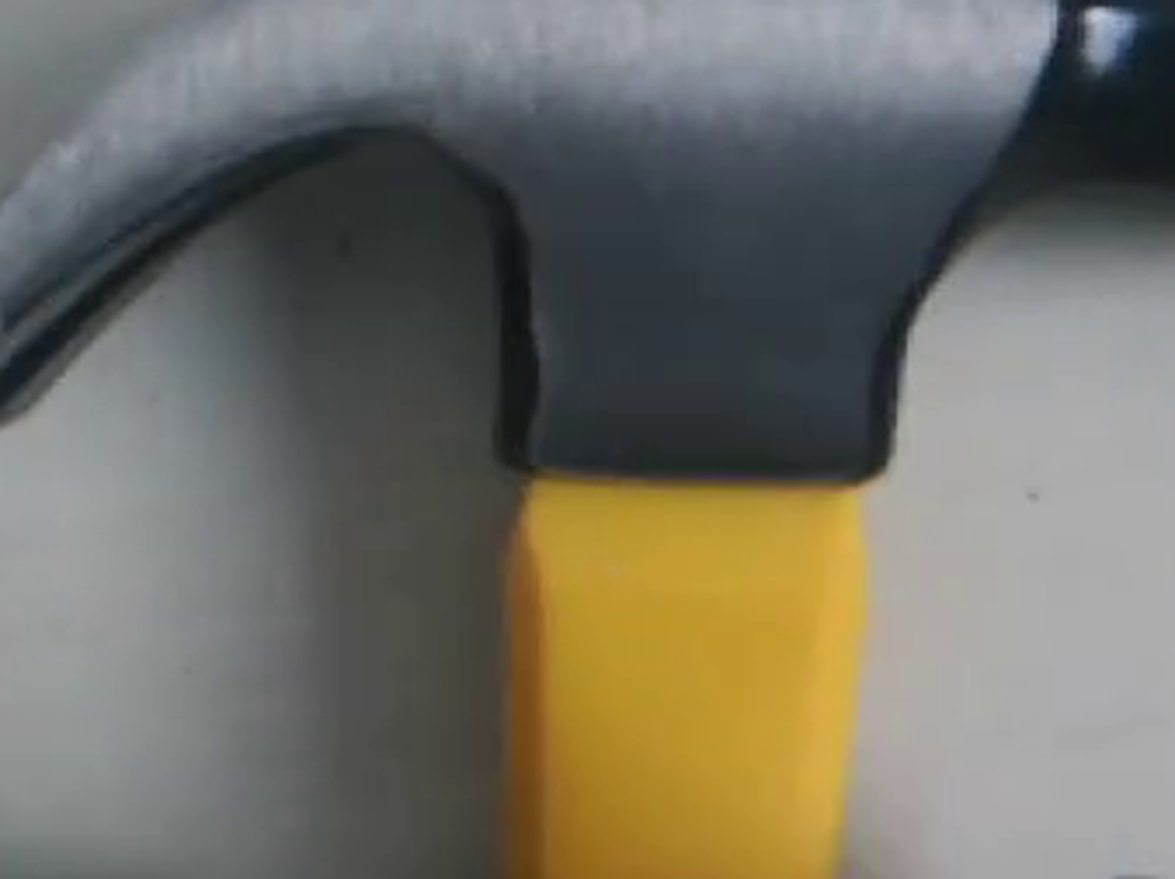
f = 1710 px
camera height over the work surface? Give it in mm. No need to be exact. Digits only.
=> 131
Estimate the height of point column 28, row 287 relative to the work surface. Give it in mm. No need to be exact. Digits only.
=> 24
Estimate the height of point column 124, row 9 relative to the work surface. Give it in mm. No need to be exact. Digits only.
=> 0
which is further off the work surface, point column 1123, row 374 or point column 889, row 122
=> point column 889, row 122
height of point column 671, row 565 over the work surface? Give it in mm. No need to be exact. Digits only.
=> 25
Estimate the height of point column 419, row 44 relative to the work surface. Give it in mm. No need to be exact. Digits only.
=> 28
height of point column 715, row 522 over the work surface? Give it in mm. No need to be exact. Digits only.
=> 25
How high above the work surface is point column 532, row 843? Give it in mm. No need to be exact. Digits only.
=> 24
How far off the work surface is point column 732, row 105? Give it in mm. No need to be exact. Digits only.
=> 28
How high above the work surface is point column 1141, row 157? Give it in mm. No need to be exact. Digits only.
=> 18
